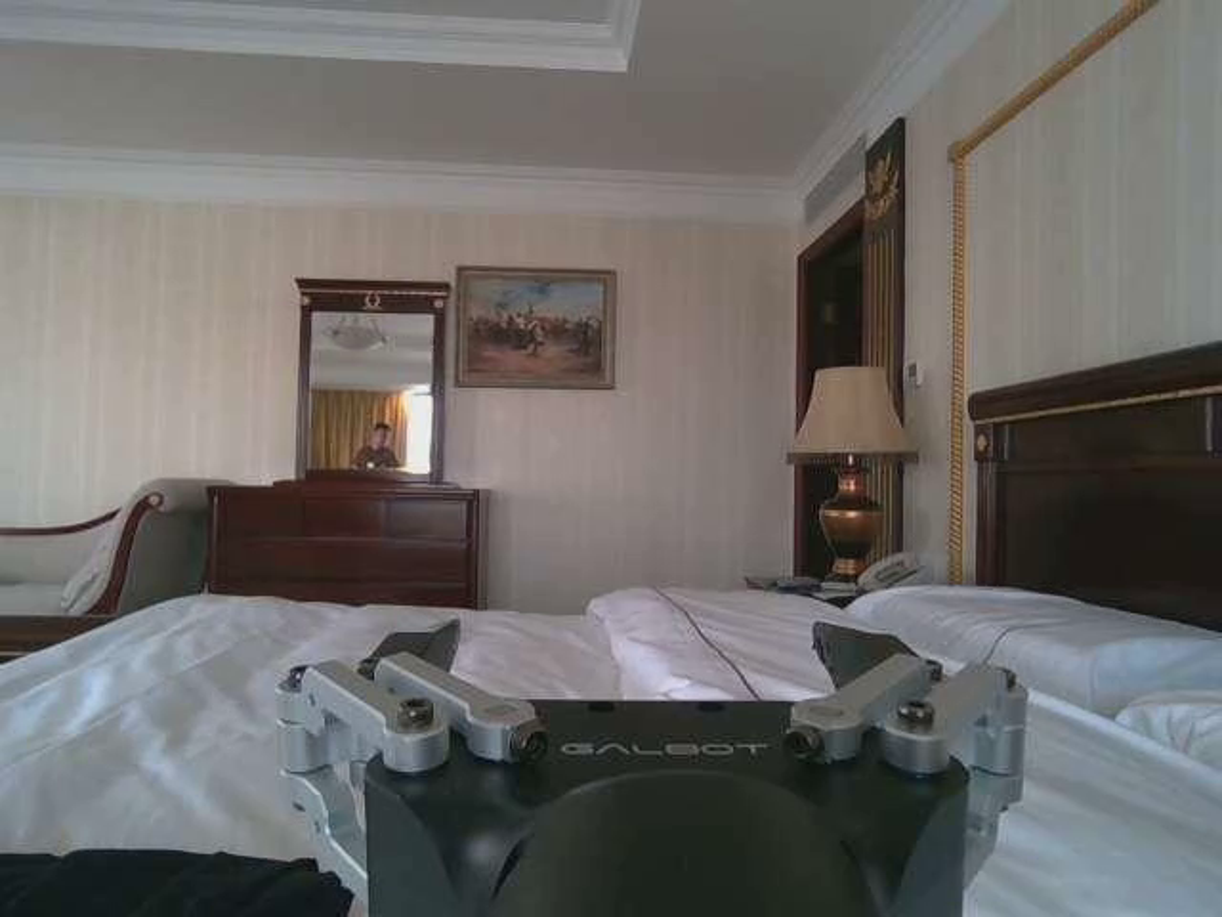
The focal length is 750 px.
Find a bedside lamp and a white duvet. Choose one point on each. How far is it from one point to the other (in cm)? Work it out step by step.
Bedside lamp: pixel (850, 425), depth: about 242.2 cm
White duvet: pixel (138, 726), depth: about 87.6 cm
Offset in the image plane: about 141.9 cm
Depth offset = 242.2 - 87.6 = 154.6 cm
Straight-line distance = sqrt(offset in the image plane^2 + depth offset^2) = sqrt(141.9^2 + 154.6^2) = 209.8 cm
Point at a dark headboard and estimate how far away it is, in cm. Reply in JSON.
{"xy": [1096, 459], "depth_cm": 162.8}
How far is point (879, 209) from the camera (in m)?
2.823
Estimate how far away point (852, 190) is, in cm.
316.1
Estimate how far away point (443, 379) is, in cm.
368.0
